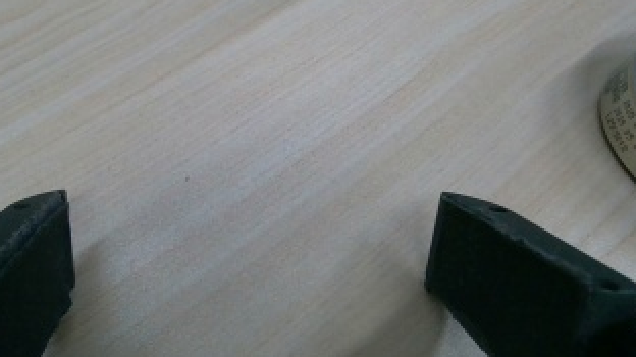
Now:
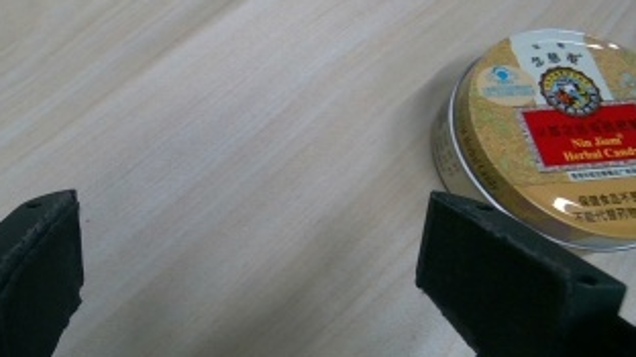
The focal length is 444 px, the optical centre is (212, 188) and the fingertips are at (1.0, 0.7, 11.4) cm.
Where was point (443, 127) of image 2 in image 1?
[623, 97]
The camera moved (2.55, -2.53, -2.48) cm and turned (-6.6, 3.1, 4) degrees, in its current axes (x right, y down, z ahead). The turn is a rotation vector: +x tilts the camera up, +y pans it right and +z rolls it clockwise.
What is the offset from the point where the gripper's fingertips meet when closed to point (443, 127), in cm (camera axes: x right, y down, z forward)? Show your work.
Same point in image 1: (623, 97)
Lens distortion: small
Corrected for the turn = (623, 97) rotated by (6.6, -3.1, -4) degrees = (584, 20)
Shift in x = 584 − 443 = 141 px
Pixels from centre = 584 − 212 = 372 px
Depth = (focal length × move right − pixels from centre × move ahead) ÷ shift = (444 × 2.55 − 372 × (-2.48)) ÷ 141 = (1132.2 − (-922.56)) ÷ 141 = 2054.76 ÷ 141 = 14.6 cm
Right of the camera = (x − centre x) × depth ÷ focal length = (443 − 212) × 14.6 ÷ 444 = 7.6 cm
Down from the camera = (y − centre y) × depth ÷ focal length = (127 − 188) × 14.6 ÷ 444 = -2.0 cm
From the fingertips = (right, down, depth) − fingertips = (7.6, -2.0, 14.6) − (1.0, 0.7, 11.4) = (6.6, -2.7, 3.2) cm
Between the fingers? no
